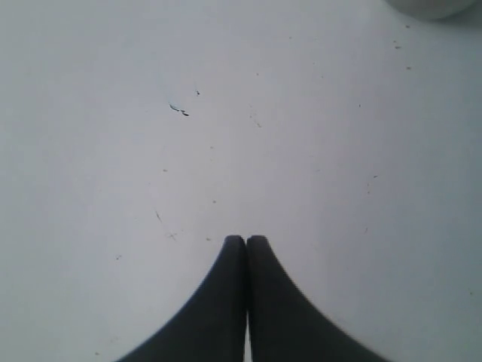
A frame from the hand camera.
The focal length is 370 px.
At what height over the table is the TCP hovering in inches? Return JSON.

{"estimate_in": 4.3}

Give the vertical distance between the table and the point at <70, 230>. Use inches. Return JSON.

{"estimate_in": 0.0}

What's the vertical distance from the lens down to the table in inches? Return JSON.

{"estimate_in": 9.1}

